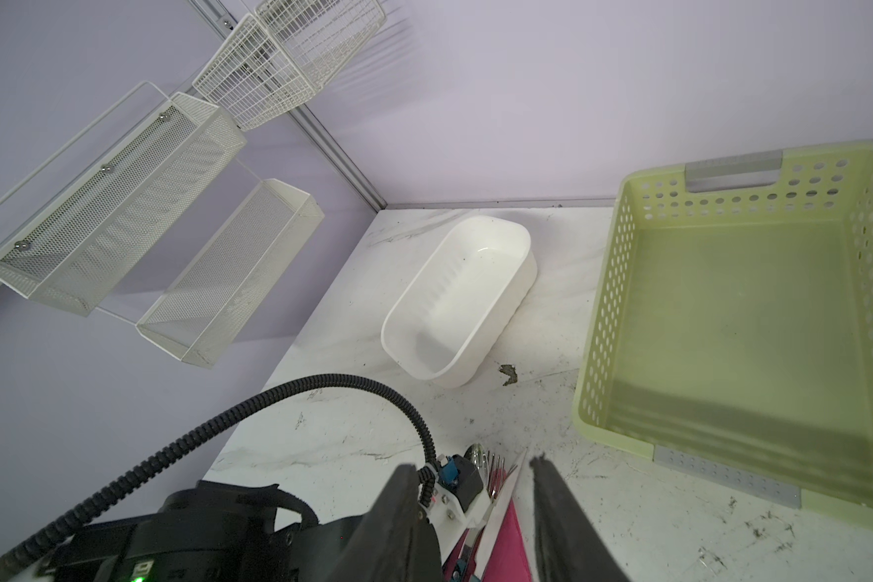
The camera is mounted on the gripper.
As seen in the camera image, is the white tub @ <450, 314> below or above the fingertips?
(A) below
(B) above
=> B
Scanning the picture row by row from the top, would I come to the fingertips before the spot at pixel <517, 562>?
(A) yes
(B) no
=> A
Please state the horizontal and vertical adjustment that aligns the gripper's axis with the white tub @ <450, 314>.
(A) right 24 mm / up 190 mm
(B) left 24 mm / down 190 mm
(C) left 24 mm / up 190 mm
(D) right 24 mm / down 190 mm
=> B
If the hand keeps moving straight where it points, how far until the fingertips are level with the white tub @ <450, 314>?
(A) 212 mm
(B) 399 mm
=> B
